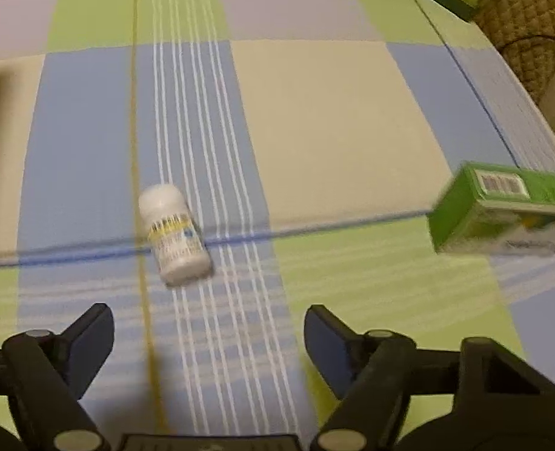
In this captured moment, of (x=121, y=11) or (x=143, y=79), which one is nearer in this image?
(x=143, y=79)

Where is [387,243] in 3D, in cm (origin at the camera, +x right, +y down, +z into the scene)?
(6.8, 1.1, 27.2)

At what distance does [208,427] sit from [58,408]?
14.6 cm

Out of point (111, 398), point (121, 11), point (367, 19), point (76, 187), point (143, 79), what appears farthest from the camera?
point (367, 19)

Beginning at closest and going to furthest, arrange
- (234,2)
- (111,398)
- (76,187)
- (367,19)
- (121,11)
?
(111,398) → (76,187) → (121,11) → (234,2) → (367,19)

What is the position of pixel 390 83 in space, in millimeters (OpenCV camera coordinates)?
(95, -113, 348)

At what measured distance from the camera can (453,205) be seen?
0.848ft

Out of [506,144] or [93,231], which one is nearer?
[93,231]

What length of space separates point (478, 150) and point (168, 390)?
0.286 metres

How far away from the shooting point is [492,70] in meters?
0.399

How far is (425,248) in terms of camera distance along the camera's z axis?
276 millimetres

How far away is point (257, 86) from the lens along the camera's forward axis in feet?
1.030

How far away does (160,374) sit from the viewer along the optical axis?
206 mm

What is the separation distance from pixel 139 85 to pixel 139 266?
0.447 feet

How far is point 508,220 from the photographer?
0.821 ft

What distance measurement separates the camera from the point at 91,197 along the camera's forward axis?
243mm

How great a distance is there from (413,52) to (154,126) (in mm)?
249

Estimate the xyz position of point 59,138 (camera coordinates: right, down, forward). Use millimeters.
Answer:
(-137, -55, 257)

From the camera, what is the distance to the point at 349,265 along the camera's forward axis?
0.258 meters

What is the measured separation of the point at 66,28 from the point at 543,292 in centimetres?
41.4

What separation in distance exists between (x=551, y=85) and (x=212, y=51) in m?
0.816

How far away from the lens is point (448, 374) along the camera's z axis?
0.088 metres

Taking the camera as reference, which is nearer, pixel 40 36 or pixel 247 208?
pixel 247 208
